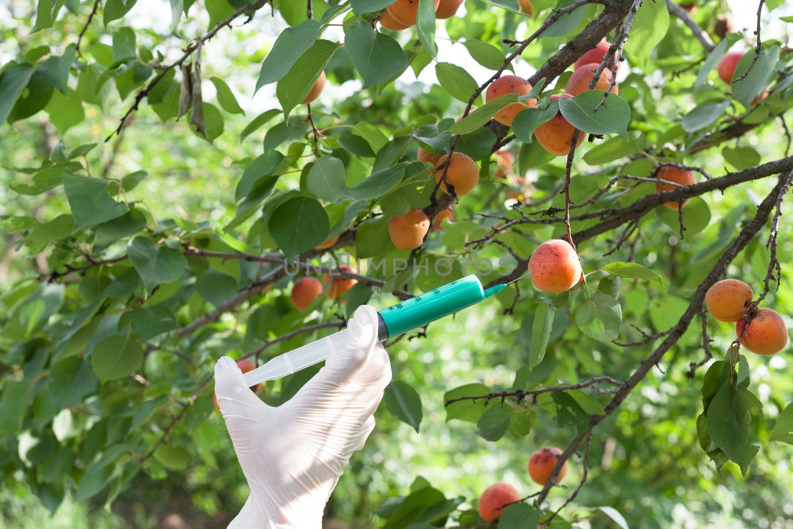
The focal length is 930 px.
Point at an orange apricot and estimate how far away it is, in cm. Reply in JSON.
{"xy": [557, 132], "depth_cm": 71.4}
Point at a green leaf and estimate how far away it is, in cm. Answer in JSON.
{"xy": [731, 426], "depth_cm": 72.1}
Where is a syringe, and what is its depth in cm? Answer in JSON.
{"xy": [386, 326], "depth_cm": 71.2}
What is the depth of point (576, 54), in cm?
82.0
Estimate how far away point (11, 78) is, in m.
0.944
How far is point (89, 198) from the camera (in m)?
0.884
